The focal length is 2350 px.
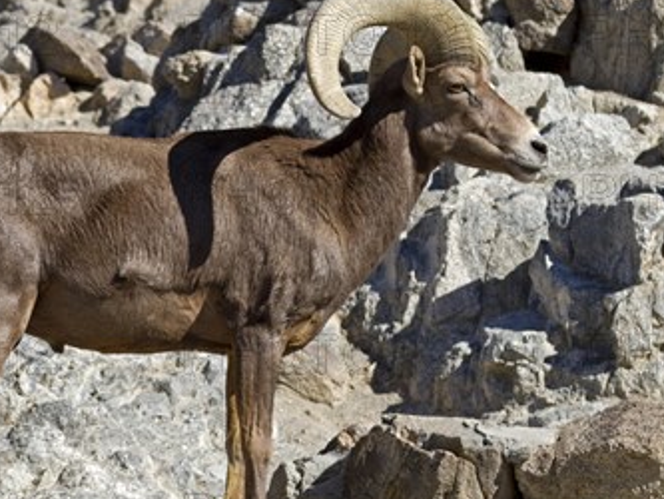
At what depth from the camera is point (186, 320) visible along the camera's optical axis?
15.1 meters

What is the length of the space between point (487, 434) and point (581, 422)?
0.66 m

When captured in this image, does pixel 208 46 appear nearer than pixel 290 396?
No

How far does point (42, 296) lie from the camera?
15.0m

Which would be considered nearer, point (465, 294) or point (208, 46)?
point (465, 294)

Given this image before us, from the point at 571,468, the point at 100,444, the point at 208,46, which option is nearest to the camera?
the point at 571,468

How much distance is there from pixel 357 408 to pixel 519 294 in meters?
1.74

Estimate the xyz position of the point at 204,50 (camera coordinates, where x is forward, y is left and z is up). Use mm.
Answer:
(26538, 1437, 2235)

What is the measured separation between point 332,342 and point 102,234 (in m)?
6.51

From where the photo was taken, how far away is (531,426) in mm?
16505

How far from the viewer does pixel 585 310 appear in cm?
1971

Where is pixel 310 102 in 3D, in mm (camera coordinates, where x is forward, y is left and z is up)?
(23981, 223, 1493)

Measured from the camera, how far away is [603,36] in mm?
24936

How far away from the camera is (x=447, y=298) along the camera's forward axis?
21.0m

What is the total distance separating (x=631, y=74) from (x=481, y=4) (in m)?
1.82

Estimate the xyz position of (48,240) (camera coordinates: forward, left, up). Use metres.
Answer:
(14.93, 1.79, 0.06)

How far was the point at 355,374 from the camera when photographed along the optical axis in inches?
835

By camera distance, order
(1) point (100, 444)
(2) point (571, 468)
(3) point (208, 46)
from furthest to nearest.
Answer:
(3) point (208, 46), (1) point (100, 444), (2) point (571, 468)

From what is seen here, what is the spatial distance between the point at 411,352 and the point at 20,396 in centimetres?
370

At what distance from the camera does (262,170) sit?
1538cm

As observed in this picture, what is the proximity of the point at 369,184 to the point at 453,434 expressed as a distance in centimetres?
174

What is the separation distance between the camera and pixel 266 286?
15.0m

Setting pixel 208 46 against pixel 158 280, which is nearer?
pixel 158 280
